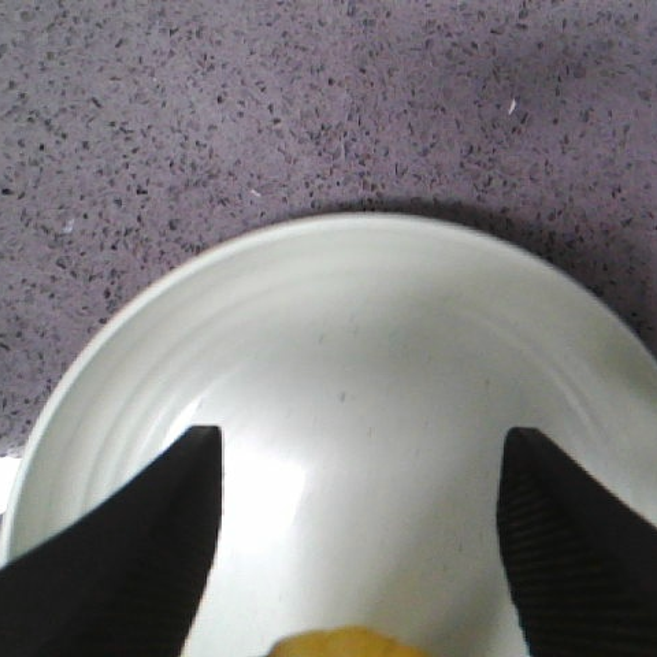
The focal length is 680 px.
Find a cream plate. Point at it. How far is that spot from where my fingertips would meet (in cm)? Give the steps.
Where the fingertips would meet: at (366, 477), depth ≈ 12.0 cm
Cream plate: at (364, 355), depth ≈ 20.5 cm
Forward = object depth − fingertip depth = 20.5 − 12.0 = 8.5 cm
Right of the fingertips ≈ -0.1 cm
Down from the fingertips ≈ -1.6 cm
Total distance = √(forward² + right² + down²) = √(8.5² + (-0.1)² + (-1.6)²) = 8.6 cm
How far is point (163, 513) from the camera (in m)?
0.088
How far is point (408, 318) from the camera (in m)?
0.203
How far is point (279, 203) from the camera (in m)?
0.210
